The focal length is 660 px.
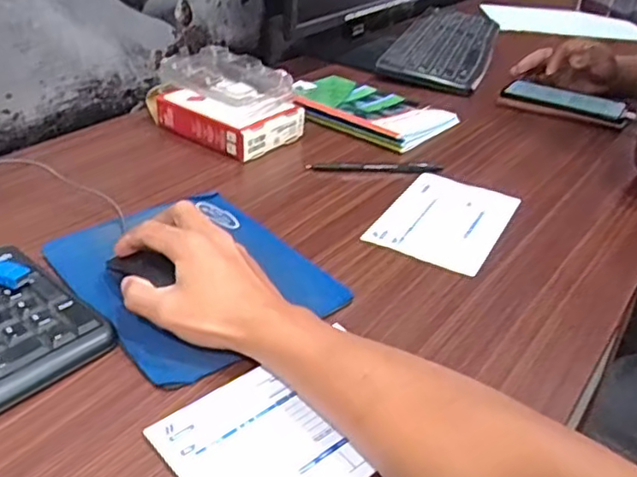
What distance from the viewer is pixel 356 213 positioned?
24.29 inches

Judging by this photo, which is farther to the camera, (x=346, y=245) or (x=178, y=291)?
(x=346, y=245)

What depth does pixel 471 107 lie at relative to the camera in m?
0.902

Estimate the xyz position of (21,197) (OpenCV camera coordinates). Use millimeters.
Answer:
(-275, -38, 601)

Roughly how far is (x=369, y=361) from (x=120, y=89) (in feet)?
1.949

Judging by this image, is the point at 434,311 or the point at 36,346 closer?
the point at 36,346

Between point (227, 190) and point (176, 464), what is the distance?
382mm

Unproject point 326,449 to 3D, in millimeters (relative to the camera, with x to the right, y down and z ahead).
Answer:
(5, 125, 396)

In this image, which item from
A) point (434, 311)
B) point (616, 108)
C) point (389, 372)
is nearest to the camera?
point (389, 372)

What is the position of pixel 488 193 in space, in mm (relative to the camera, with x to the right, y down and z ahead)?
(173, -46, 671)

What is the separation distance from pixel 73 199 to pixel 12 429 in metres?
0.268

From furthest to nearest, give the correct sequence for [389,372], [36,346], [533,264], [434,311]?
[533,264]
[434,311]
[36,346]
[389,372]

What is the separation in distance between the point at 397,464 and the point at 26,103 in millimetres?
596

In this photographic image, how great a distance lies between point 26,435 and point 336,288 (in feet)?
0.804

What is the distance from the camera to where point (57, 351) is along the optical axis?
429 mm

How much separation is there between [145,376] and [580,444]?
0.265 metres

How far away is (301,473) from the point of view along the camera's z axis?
38.0 centimetres

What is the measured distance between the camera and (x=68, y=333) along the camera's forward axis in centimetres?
44.4

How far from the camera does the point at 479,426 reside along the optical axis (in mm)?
337

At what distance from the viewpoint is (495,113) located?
0.897m

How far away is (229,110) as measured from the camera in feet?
2.330

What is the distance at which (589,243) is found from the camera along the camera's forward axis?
619mm
